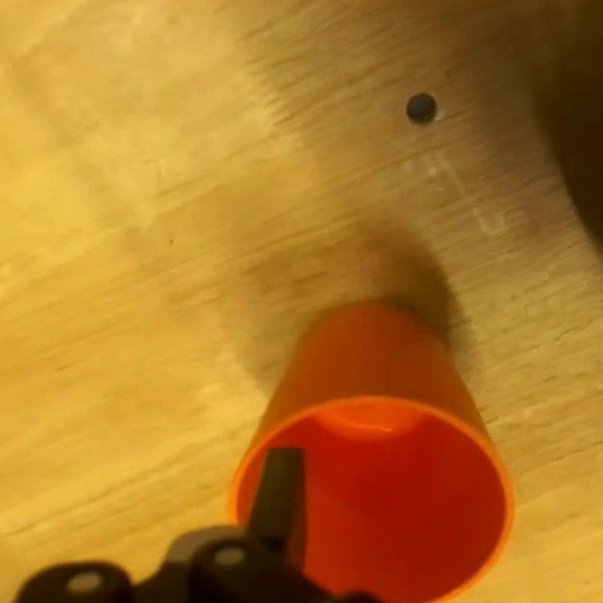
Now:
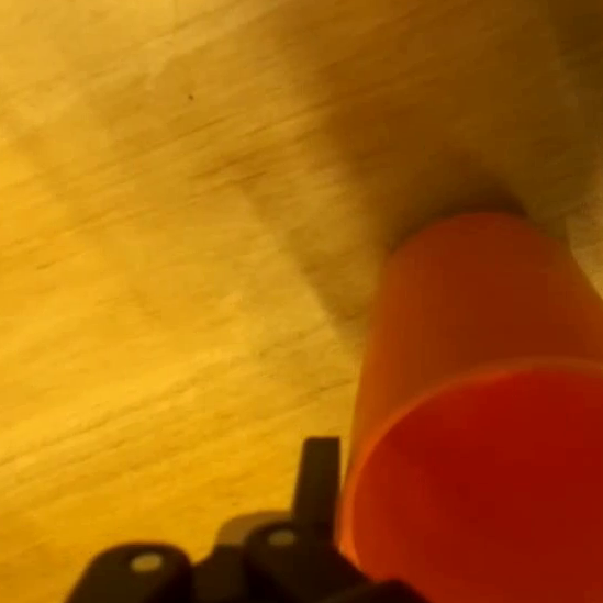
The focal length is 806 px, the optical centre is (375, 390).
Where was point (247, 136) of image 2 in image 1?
[214, 269]
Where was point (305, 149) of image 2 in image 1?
[258, 277]
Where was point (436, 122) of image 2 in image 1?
[355, 255]
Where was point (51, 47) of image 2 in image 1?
[70, 210]
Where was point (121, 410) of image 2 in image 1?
[121, 482]
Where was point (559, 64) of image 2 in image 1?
[442, 212]
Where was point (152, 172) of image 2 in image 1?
[144, 296]
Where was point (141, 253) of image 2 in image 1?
[136, 356]
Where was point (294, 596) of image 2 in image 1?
on the gripper
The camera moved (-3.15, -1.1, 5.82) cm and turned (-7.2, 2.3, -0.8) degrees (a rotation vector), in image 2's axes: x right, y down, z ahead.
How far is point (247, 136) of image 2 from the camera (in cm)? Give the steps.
Same point in image 1: (214, 269)
Lens distortion: small
Corrected for the turn = (214, 269) rotated by (7.2, -2.3, 0.8) degrees = (178, 159)
Parallax in x = 178 - 247 = -69 px
Pixels from centre = 178 - 375 = -197 px
Depth = (focal length × move right - pixels from centre × move ahead) / parallax = (806 × (-3.15) - (-197) × 5.82) / (-69) = (-2538.9 - (-1146.54)) / (-69) = -1392.36 / (-69) = 20.2 cm
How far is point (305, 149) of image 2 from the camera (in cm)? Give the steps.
Same point in image 1: (258, 277)
Lens distortion: small
Corrected for the turn = (258, 277) rotated by (7.2, -2.3, 0.8) degrees = (224, 168)
Parallax in x = 224 - 305 = -81 px
Pixels from centre = 224 - 375 = -151 px
Depth = (focal length × move right - pixels from centre × move ahead) / parallax = (806 × (-3.15) - (-151) × 5.82) / (-81) = (-2538.9 - (-878.82)) / (-81) = -1660.08 / (-81) = 20.5 cm
